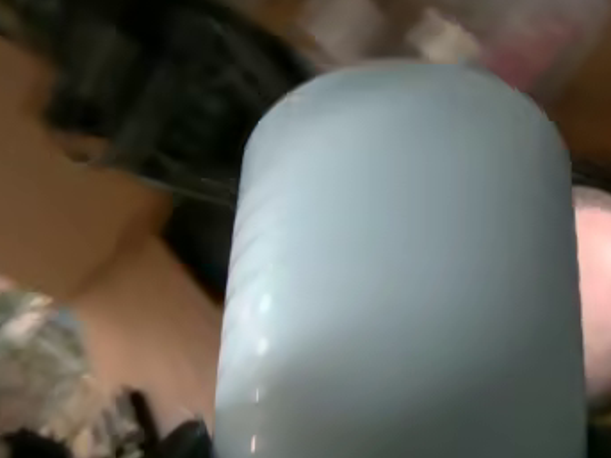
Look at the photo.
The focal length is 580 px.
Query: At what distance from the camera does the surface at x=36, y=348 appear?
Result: 263.6 centimetres
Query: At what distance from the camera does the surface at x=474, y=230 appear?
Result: 8.1 centimetres
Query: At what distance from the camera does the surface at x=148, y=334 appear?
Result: 73.0 centimetres
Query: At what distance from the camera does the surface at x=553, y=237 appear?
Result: 8.6 centimetres
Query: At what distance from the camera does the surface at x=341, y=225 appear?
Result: 8.5 centimetres
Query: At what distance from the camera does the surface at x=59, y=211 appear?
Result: 91.9 centimetres
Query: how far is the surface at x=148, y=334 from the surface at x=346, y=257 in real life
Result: 68.7 centimetres
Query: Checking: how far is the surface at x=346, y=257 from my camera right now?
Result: 8.2 centimetres
